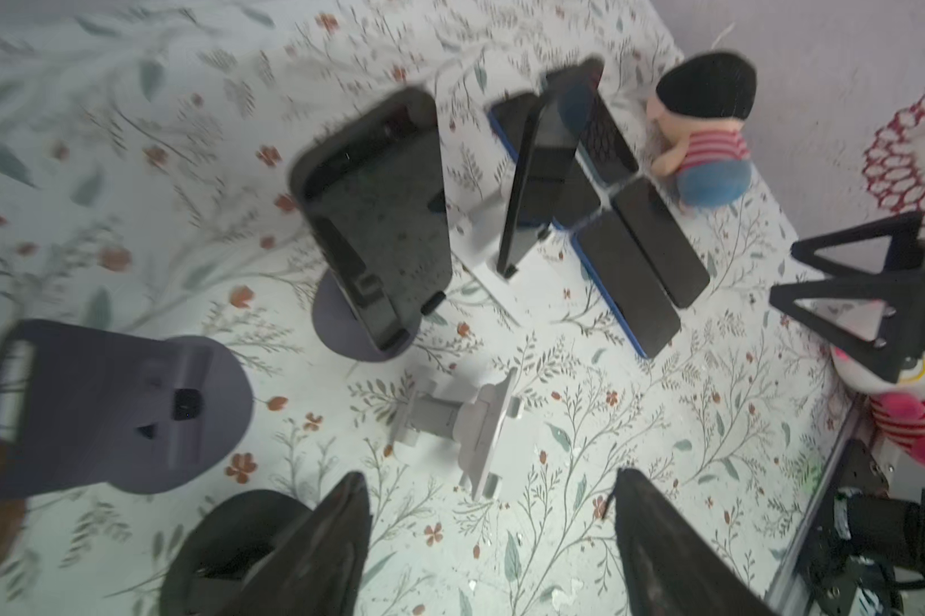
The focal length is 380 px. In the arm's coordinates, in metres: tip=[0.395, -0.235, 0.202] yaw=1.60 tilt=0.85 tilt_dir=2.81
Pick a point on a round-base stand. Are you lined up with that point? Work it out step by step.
Round-base stand: at (339, 329)
Going straight down, the gripper lands at: (387, 436)
Offset right in the picture ~ -0.040 m
Offset up in the picture ~ 0.072 m
Picture right, in the arm's axes = (cos(yaw), sin(yaw)) = (cos(1.60), sin(1.60)) = (-0.029, 1.000)
Picture up, in the arm's axes = (-sin(yaw), cos(yaw)) = (-1.000, -0.029)
Move = offset right * picture right + offset up * picture up = -0.040 * (-0.029, 1.000) + 0.072 * (-1.000, -0.029) = (-0.071, -0.042) m
New position = tip + move = (0.395, -0.235) + (-0.071, -0.042) = (0.324, -0.277) m
Length of the move = sqrt((-0.071)**2 + (-0.042)**2) = 0.082 m
Lined up (within 0.02 m)? 0.082 >= 0.02, so no
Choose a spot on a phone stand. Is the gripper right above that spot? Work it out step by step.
Phone stand: at (129, 411)
Going straight down, the gripper lands at: (387, 436)
Offset right in the picture ~ -0.126 m
Offset up in the picture ~ 0.019 m
Picture right, in the arm's axes = (cos(yaw), sin(yaw)) = (cos(1.60), sin(1.60)) = (-0.029, 1.000)
Picture up, in the arm's axes = (-sin(yaw), cos(yaw)) = (-1.000, -0.029)
Move = offset right * picture right + offset up * picture up = -0.126 * (-0.029, 1.000) + 0.019 * (-1.000, -0.029) = (-0.015, -0.127) m
New position = tip + move = (0.395, -0.235) + (-0.015, -0.127) = (0.380, -0.362) m
Length of the move = sqrt((-0.015)**2 + (-0.127)**2) = 0.128 m
Lined up (within 0.02 m)? 0.128 >= 0.02, so no
